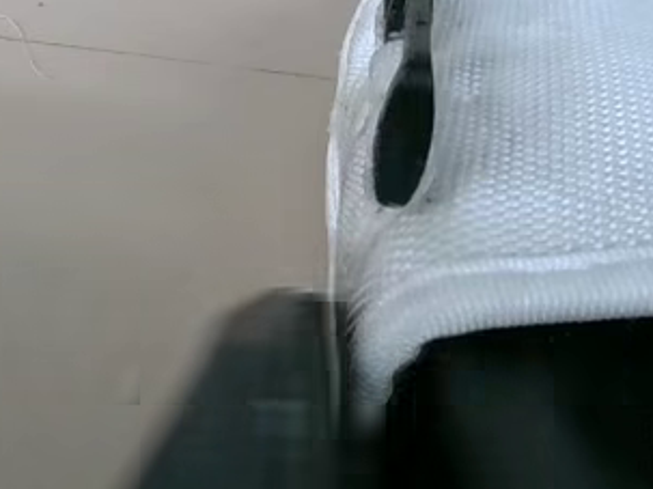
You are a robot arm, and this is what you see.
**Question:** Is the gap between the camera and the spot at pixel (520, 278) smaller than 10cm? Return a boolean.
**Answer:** true

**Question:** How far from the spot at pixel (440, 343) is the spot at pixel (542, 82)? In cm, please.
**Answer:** approximately 4.1cm

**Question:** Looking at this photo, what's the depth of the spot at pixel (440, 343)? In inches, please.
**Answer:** approximately 2.8in

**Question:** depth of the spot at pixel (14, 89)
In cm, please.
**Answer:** approximately 15.3cm

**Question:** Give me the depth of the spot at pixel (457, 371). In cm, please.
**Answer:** approximately 6.6cm

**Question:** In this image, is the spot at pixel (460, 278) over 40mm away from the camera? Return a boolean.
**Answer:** true

